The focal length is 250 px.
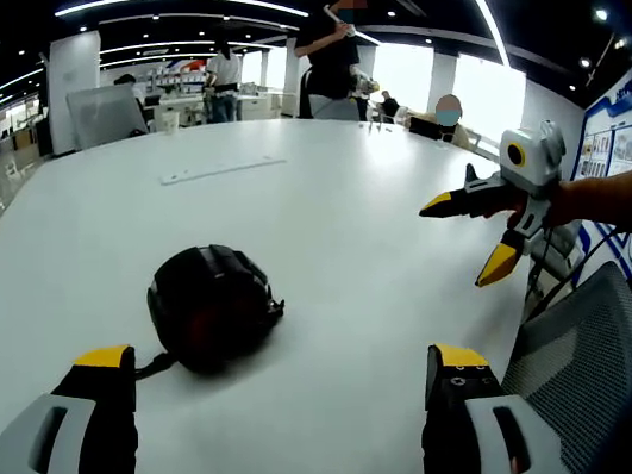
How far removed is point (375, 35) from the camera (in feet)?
14.595

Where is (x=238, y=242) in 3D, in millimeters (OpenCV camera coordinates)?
(-97, 7, 304)

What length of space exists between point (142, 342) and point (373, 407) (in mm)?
199

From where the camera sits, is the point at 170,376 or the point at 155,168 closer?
the point at 170,376

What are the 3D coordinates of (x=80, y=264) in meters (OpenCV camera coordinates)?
(-0.294, 0.038, 0.210)

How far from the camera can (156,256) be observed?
0.838ft

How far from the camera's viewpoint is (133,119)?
0.923 metres

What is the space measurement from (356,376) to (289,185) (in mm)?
371

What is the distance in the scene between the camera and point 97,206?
32.0cm

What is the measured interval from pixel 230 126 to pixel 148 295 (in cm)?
95.7

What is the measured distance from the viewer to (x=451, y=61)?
3776mm

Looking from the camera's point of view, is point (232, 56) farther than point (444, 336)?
Yes

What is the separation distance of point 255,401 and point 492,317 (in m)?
0.281

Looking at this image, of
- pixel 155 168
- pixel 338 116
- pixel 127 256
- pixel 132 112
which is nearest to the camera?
pixel 127 256

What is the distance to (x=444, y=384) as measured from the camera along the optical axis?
0.075 metres

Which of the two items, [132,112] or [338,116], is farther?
[338,116]

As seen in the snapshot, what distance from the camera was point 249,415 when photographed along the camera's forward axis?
143 millimetres

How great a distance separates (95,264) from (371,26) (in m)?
6.204

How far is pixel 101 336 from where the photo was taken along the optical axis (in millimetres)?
153

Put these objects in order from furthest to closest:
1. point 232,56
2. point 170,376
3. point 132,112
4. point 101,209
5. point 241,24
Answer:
1. point 241,24
2. point 232,56
3. point 132,112
4. point 101,209
5. point 170,376

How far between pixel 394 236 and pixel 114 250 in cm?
39.6

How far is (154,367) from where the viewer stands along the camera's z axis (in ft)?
0.470

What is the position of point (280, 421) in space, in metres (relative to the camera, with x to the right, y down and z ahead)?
(-0.022, 0.132, 0.144)
